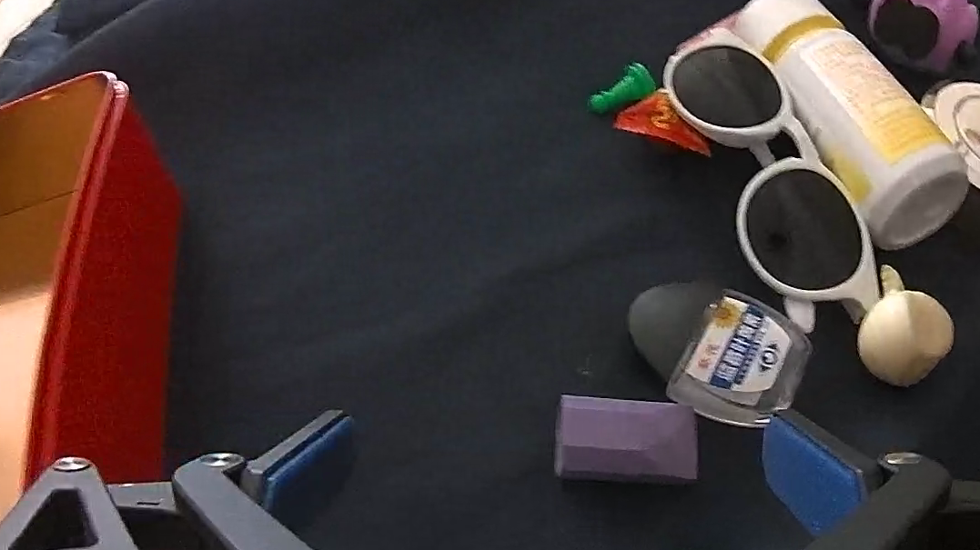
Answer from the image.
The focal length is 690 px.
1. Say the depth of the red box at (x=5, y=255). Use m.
0.221 m
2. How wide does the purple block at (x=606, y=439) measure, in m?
0.021 m
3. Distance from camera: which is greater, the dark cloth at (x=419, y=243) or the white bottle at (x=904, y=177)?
the dark cloth
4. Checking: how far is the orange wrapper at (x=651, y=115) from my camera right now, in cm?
23.4 cm
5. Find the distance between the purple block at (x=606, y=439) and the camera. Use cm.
17.0 cm
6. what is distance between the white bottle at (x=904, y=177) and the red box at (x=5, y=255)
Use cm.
34.7 cm
